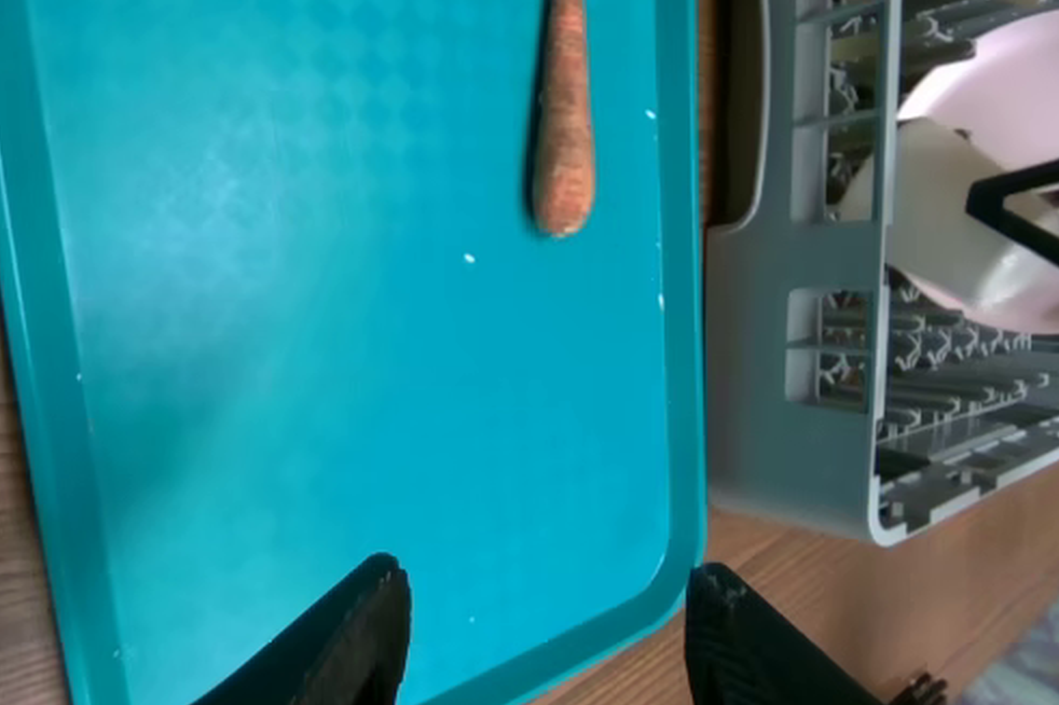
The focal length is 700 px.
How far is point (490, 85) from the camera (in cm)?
30.7
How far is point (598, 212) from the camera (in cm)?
35.1
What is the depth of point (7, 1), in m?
0.202
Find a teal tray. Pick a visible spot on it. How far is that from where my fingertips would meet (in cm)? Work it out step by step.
Where the fingertips would meet: at (542, 590), depth ≈ 9.5 cm
Teal tray: at (344, 374), depth ≈ 27.6 cm
Forward = object depth − fingertip depth = 27.6 − 9.5 = 18.1 cm
Right of the fingertips ≈ -8.0 cm
Down from the fingertips ≈ -2.1 cm
Distance = √(forward² + right² + down²) = √(18.1² + (-8.0)² + (-2.1)²) = 19.9 cm
